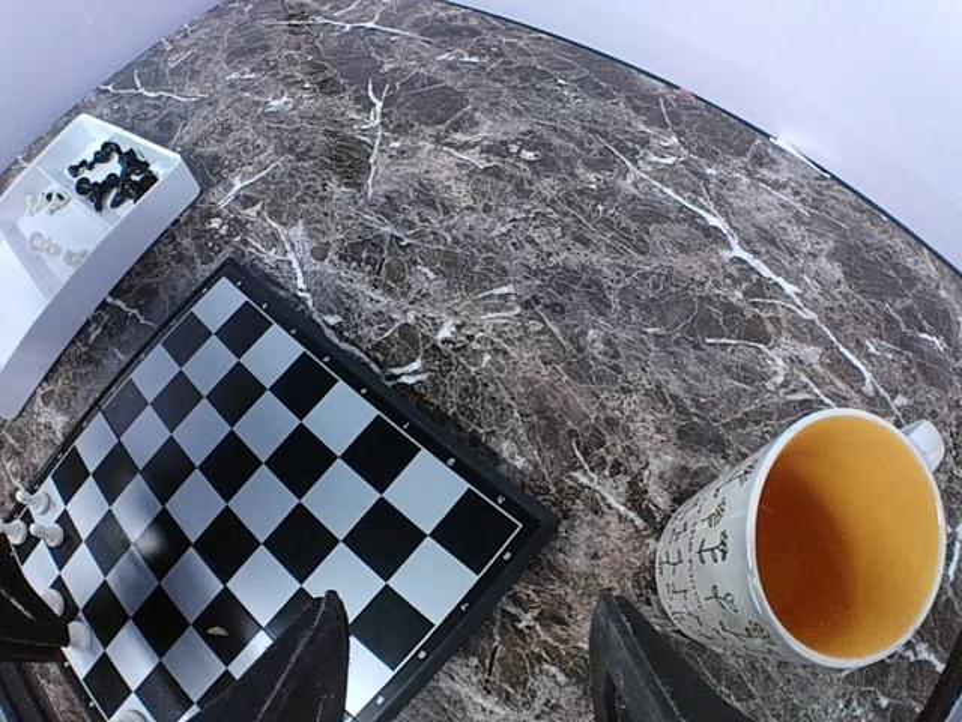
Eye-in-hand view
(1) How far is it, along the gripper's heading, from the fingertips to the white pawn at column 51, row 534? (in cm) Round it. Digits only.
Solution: 11
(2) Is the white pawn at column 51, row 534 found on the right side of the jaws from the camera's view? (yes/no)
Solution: no
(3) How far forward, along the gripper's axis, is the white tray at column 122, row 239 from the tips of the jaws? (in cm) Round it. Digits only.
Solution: 29
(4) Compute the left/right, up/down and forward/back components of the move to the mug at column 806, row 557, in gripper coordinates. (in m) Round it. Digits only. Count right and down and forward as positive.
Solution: [0.16, 0.08, 0.08]
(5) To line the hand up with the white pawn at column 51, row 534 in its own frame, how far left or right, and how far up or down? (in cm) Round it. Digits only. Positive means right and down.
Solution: [-27, 12]
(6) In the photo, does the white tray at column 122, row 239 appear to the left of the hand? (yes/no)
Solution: yes
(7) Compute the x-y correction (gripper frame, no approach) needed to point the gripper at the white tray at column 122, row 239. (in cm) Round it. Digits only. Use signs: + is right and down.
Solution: [-28, -3]
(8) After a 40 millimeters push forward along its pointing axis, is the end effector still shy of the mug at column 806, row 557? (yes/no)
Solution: yes
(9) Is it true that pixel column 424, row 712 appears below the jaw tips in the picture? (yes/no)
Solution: yes
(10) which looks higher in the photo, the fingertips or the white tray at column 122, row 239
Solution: the white tray at column 122, row 239
